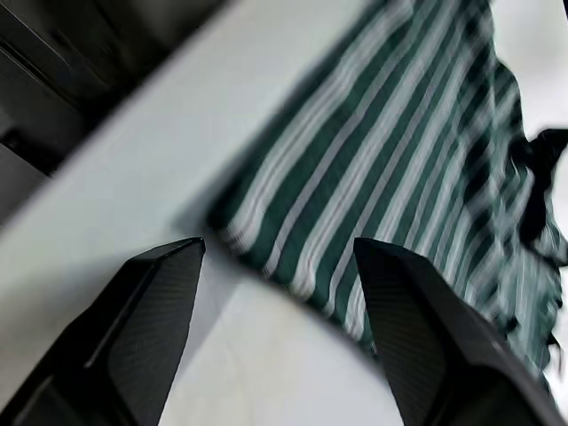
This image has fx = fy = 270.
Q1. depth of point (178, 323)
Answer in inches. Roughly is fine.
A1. ~3 in.

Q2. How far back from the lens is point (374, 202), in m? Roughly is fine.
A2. ~0.16 m.

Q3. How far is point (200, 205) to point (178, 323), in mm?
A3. ~45 mm.

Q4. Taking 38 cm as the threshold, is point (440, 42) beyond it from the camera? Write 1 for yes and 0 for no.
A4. 0

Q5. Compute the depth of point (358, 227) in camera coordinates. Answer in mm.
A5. ~147 mm.

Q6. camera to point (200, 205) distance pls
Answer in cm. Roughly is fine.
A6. ~11 cm.

